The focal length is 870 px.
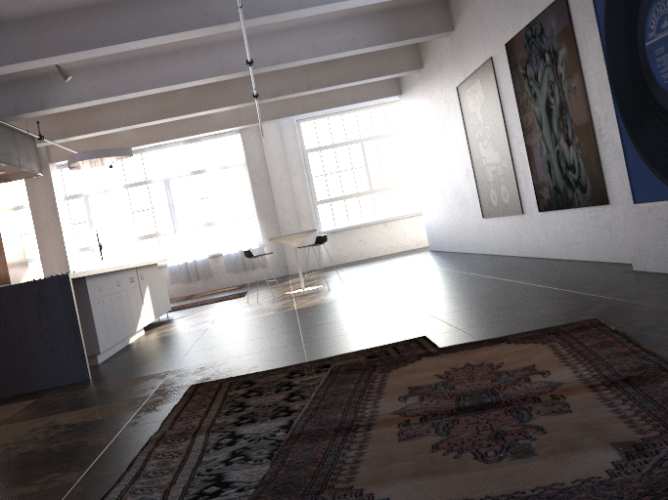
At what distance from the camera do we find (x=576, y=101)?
8715 mm

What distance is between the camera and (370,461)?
10.3ft

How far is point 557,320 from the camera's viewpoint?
566 cm

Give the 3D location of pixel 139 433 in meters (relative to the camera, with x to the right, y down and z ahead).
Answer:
(-1.05, 0.99, 4.69)

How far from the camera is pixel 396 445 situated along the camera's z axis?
10.7 feet

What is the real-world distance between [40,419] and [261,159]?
15844 millimetres

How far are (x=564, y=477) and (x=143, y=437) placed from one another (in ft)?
8.61

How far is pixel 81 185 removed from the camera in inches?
836

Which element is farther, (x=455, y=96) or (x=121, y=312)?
(x=455, y=96)

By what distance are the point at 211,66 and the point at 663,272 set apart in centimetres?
792

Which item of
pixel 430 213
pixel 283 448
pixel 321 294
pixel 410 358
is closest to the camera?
pixel 283 448

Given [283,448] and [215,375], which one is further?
[215,375]

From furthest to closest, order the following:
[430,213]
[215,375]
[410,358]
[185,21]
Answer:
1. [430,213]
2. [185,21]
3. [215,375]
4. [410,358]

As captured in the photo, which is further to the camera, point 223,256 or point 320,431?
point 223,256

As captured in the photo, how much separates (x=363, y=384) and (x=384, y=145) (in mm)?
17575

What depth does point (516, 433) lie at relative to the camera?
122 inches

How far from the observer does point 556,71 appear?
29.9ft

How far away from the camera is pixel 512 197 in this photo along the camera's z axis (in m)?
11.7

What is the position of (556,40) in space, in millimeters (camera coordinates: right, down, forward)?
(2289, -2157, 8898)

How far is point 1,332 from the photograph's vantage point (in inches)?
299

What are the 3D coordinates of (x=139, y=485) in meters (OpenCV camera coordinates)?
(-0.77, 0.93, 3.43)

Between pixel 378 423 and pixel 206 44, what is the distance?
10.2m

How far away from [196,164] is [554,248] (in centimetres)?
1268
